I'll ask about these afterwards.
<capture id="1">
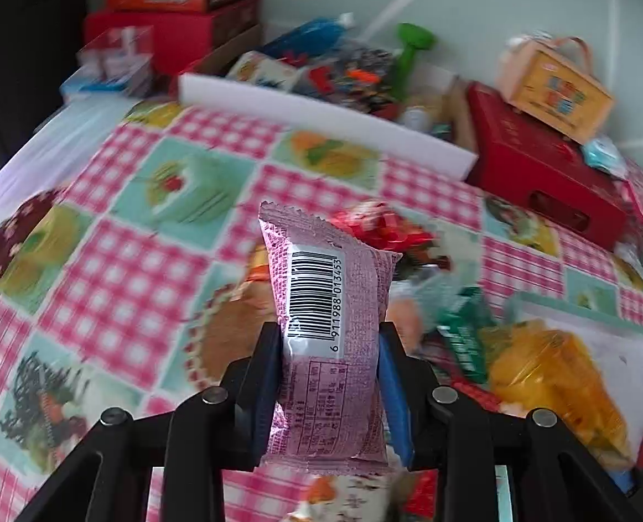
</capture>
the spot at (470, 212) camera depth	36.4 cm
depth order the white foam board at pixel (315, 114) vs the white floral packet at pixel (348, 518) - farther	the white foam board
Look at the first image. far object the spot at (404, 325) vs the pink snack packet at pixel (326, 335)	the spot at (404, 325)
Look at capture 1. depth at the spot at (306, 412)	10.5 cm
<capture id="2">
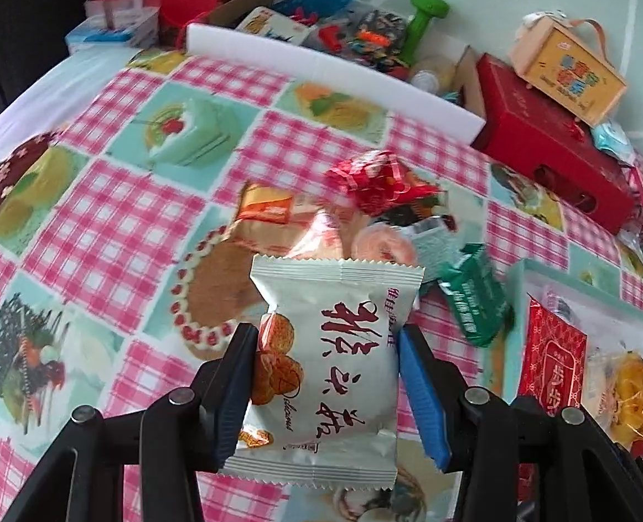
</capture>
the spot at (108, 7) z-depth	33.2 cm
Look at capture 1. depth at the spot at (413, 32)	49.1 cm
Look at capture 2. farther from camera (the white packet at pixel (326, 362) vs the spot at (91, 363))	the spot at (91, 363)
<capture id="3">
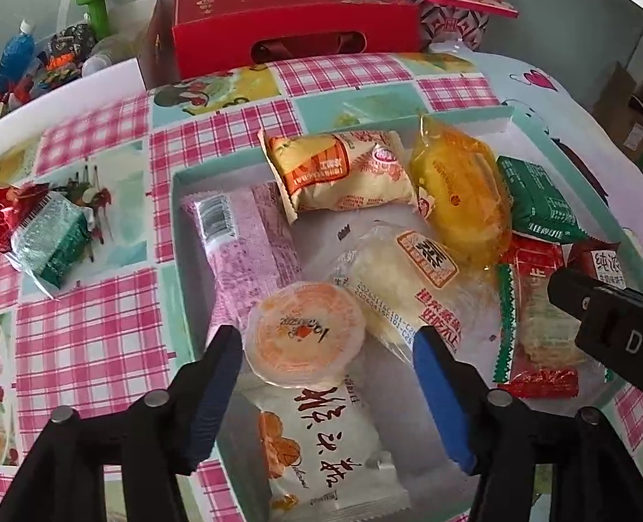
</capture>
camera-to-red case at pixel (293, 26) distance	34.7 cm
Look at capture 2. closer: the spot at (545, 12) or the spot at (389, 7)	the spot at (545, 12)
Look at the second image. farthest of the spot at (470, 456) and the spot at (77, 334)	the spot at (77, 334)
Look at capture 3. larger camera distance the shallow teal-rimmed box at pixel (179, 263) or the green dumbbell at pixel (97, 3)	the green dumbbell
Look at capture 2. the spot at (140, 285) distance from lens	21.7 cm
